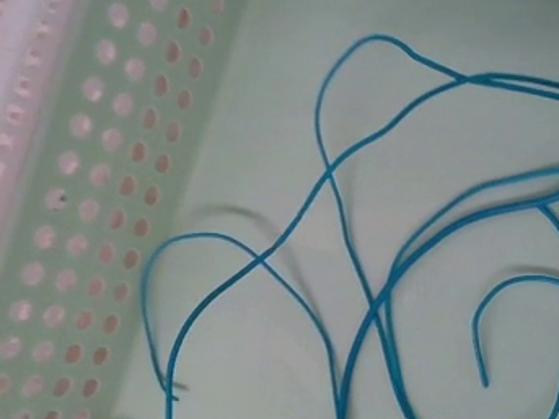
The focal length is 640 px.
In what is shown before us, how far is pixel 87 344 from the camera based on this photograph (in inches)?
10.66

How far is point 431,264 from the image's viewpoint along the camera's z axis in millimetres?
236

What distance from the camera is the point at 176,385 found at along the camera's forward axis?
0.911 ft

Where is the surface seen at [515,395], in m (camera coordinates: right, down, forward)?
(0.081, 0.063, 0.210)

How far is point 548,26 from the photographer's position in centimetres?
23.7

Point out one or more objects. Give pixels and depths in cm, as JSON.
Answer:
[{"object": "white basket", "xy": [4, 79], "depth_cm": 21.4}, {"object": "pale green basket", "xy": [142, 194], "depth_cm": 28.0}]

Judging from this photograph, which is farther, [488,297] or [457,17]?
[457,17]

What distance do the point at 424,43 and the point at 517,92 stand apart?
44 mm

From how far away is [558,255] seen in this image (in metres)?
0.21

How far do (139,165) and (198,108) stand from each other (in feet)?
0.13

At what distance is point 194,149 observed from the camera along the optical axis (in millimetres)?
299

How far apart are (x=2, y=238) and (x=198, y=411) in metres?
0.11

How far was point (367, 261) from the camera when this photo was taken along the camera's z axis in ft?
0.82

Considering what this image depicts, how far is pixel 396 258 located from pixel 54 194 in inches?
5.11

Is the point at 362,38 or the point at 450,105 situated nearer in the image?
the point at 450,105

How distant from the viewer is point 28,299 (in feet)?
0.79

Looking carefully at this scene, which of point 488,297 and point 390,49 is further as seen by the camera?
point 390,49

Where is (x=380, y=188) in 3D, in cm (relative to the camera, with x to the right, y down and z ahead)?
(4.0, -0.8, 25.3)
